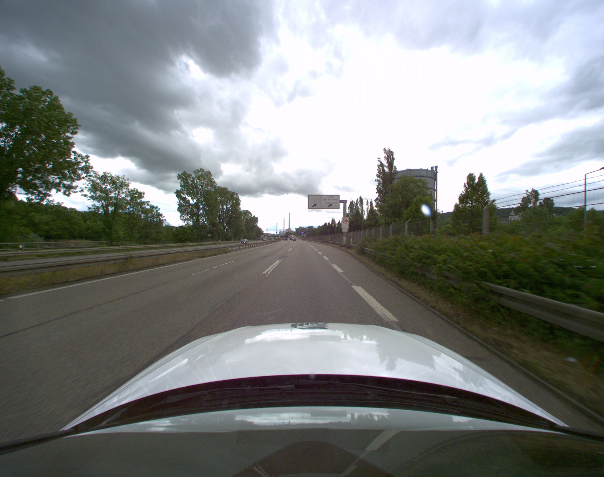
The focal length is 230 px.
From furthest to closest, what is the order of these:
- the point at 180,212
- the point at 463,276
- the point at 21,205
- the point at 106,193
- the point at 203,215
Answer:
the point at 203,215 → the point at 180,212 → the point at 106,193 → the point at 21,205 → the point at 463,276

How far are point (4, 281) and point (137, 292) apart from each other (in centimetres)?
404

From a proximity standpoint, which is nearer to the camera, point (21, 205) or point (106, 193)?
point (21, 205)

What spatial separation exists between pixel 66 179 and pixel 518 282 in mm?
40057

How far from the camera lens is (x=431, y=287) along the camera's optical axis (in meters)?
5.55

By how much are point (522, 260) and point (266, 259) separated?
14519 millimetres

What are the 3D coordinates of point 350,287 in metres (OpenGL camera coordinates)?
(1.33, -1.49, -6.85)

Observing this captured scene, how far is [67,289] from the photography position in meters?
7.54

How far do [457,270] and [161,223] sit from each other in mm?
61274

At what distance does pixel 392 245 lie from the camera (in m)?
9.26

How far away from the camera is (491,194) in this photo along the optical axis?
49.0 ft

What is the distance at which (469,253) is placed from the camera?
168 inches

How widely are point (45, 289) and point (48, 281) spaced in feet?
1.48

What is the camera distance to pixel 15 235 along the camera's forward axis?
2712 cm

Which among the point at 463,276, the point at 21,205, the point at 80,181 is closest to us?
the point at 463,276

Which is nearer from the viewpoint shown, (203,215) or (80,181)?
(80,181)

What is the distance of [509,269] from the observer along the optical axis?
338 centimetres

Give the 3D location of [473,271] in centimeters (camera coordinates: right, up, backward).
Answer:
(288, -58, -389)

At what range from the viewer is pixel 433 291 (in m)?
5.38

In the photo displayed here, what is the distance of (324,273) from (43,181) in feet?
125

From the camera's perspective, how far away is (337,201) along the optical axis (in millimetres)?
31919

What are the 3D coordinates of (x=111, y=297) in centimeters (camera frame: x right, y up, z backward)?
(-528, -163, -614)

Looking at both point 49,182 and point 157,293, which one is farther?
point 49,182
